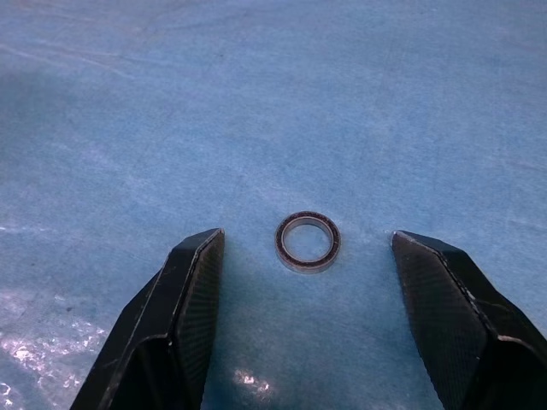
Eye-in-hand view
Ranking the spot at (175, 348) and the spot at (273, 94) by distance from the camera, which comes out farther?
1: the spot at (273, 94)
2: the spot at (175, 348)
1
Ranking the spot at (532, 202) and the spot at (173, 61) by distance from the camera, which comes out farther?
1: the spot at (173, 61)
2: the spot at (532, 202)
1
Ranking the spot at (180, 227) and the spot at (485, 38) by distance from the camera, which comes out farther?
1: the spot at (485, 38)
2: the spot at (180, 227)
1
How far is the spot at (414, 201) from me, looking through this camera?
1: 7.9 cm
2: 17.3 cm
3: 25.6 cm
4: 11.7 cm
4
